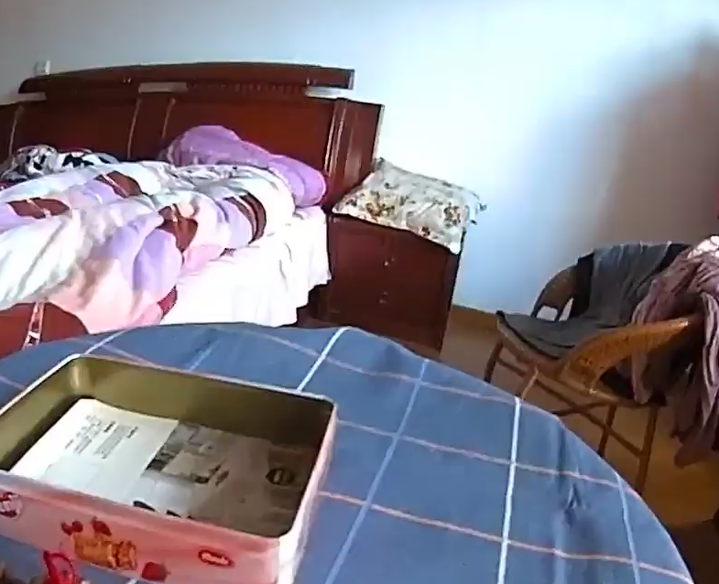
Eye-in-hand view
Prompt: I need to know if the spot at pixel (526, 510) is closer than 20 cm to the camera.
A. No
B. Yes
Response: A. No

